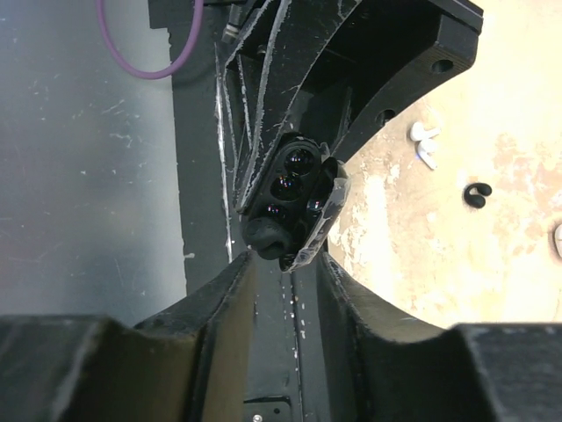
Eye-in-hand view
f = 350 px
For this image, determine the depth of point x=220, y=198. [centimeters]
Approximately 35.5 centimeters
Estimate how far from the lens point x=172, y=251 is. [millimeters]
Approximately 360 millimeters
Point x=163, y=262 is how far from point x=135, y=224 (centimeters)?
Approximately 4.9 centimeters
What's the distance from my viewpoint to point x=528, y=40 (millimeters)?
Approximately 341 millimeters
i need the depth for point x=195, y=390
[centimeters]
Approximately 6.2 centimeters
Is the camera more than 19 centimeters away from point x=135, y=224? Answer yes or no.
Yes
